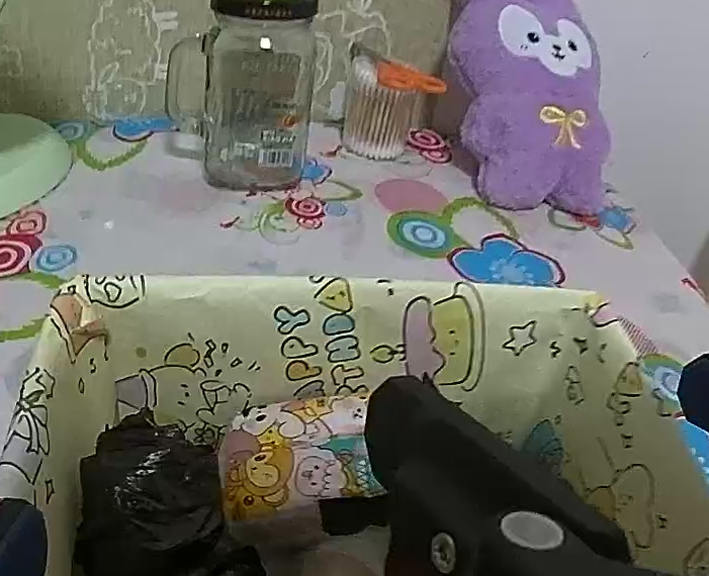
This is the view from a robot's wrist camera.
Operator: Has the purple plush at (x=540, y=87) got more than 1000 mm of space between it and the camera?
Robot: No
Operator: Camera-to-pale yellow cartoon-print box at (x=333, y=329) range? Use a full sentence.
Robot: The pale yellow cartoon-print box at (x=333, y=329) has a depth from the camera of 209 mm.
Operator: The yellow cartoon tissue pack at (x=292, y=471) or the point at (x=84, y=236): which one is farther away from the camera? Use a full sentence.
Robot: Of the yellow cartoon tissue pack at (x=292, y=471) and the point at (x=84, y=236), the one farther from the camera is the point at (x=84, y=236).
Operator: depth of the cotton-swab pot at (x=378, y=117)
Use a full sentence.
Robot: The cotton-swab pot at (x=378, y=117) is at a depth of 495 mm.
